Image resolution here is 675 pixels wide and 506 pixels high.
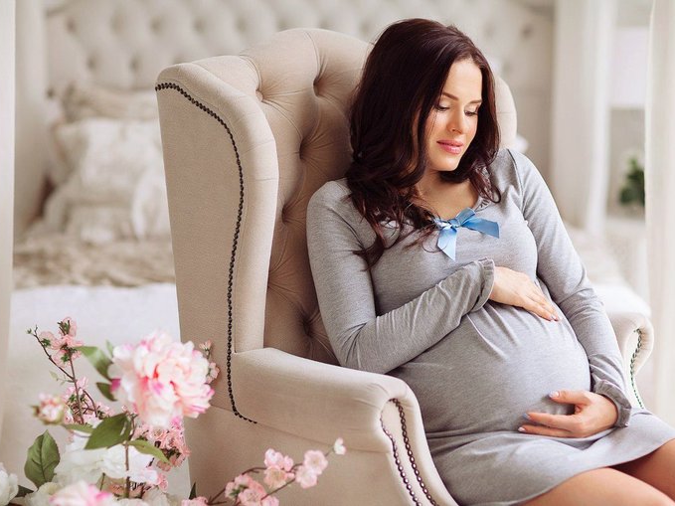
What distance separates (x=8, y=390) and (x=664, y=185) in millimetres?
1614

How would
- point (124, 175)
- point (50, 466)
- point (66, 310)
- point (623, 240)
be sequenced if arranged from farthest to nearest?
point (623, 240)
point (124, 175)
point (66, 310)
point (50, 466)

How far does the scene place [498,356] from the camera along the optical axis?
1.43m

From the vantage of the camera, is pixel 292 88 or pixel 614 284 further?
pixel 614 284

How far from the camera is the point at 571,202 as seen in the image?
4.08 m

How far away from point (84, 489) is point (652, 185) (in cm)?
148

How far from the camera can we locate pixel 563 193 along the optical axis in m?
4.10

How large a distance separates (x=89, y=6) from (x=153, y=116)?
67 centimetres

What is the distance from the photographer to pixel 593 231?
402 cm

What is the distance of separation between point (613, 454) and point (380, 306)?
46 centimetres

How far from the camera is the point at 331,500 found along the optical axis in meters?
1.34

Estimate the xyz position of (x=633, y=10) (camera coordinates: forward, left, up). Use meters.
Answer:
(4.30, -1.49, 1.22)

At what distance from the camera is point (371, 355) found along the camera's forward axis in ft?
4.70

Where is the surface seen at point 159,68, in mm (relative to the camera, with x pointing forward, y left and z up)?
(3873, 807, 839)

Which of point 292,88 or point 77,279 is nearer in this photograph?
point 292,88

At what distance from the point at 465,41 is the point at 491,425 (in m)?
0.70

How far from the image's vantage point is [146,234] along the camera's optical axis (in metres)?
3.27

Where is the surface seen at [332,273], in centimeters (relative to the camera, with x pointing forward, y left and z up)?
(148, 1, -4)

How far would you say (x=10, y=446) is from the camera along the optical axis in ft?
6.39

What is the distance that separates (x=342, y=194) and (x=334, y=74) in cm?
33

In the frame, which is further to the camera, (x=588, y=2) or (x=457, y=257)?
(x=588, y=2)

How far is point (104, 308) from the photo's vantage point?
2469mm

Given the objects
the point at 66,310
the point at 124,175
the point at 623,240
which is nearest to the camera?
the point at 66,310
